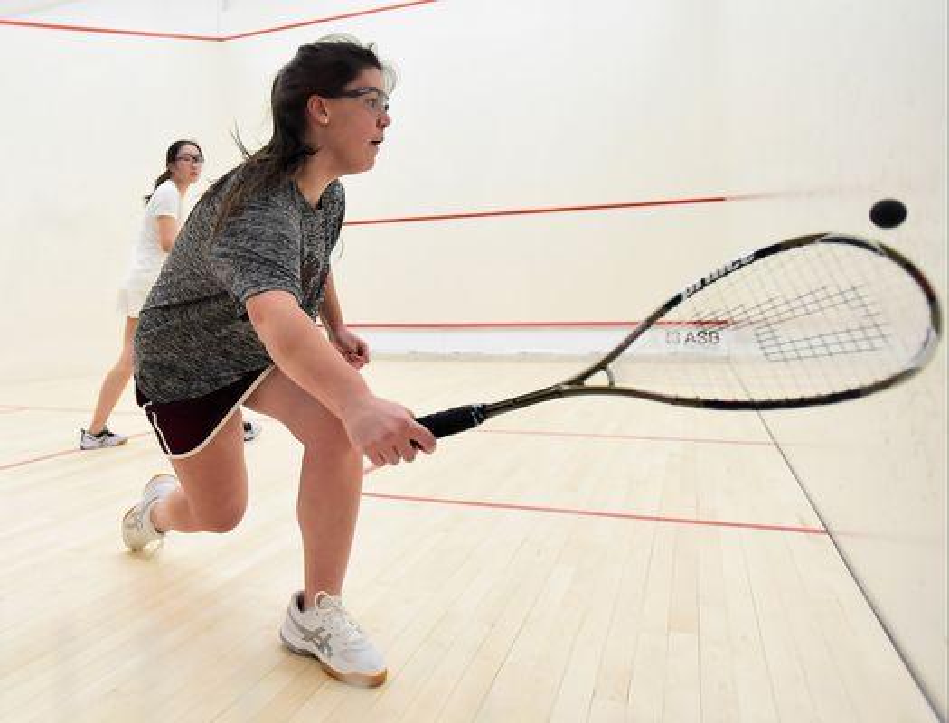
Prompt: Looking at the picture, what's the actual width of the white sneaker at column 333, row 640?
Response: approx. 0.09 m

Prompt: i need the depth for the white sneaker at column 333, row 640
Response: approx. 1.91 m

